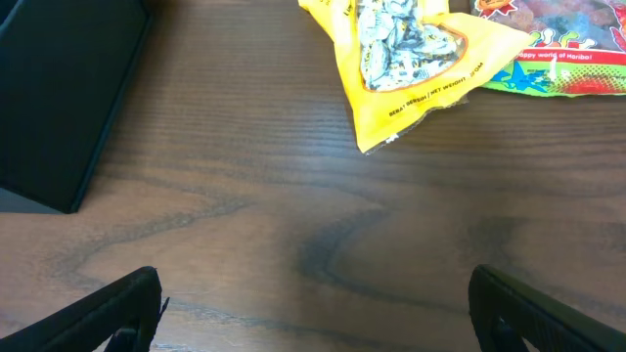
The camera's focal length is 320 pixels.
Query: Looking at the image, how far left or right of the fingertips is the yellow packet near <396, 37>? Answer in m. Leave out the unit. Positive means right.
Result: 0.052
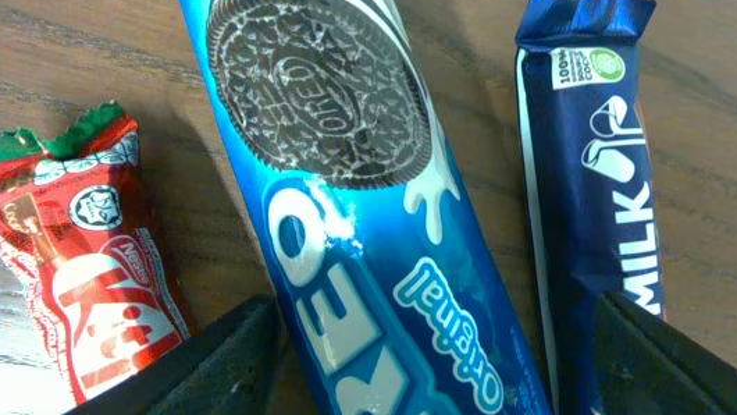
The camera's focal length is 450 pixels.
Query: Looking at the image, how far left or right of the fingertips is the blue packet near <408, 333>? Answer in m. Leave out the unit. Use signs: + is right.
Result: -0.003
